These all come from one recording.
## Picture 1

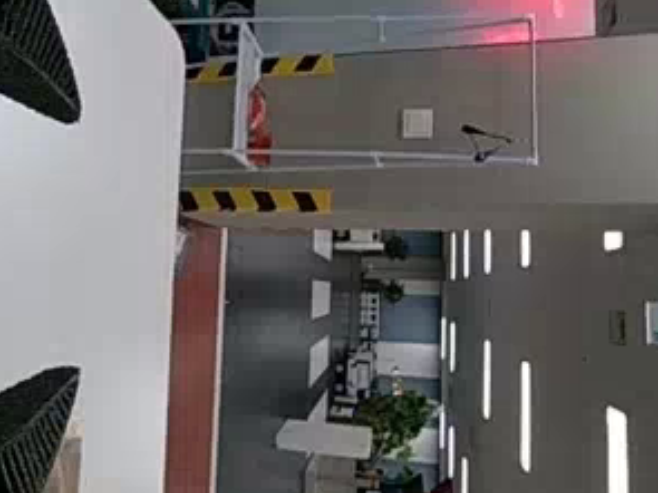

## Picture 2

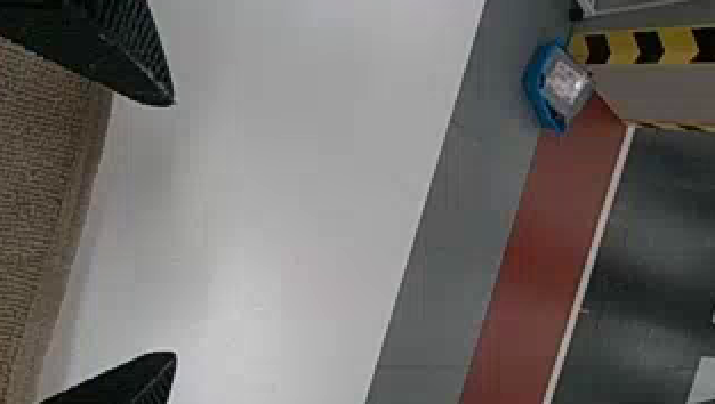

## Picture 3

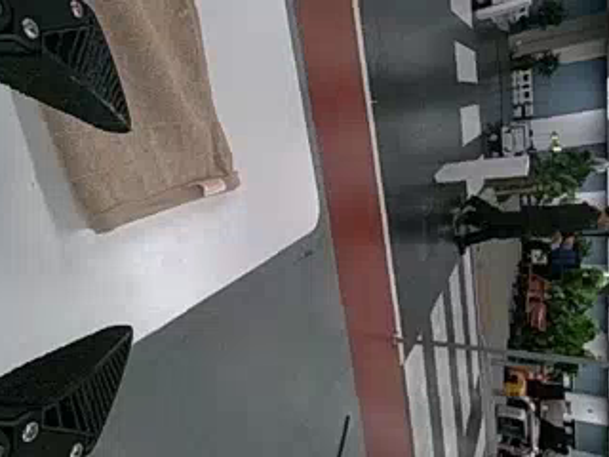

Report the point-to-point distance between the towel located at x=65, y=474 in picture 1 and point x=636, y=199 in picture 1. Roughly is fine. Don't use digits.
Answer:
Two hundred fourteen centimetres
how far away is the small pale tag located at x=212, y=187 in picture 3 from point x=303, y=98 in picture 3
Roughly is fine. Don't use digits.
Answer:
One hundred ninety-two centimetres
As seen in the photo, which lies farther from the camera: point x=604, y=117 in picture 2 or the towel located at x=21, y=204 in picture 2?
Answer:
Point x=604, y=117 in picture 2
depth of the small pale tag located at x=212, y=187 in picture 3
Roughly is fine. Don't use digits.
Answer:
Thirty-eight centimetres
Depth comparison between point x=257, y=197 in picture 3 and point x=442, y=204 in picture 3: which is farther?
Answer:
Point x=442, y=204 in picture 3
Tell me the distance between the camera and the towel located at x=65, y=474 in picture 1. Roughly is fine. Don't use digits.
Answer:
Thirty-seven centimetres
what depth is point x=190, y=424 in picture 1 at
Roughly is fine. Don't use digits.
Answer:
Two hundred sixty-three centimetres
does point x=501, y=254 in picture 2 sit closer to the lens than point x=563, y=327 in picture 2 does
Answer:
Yes
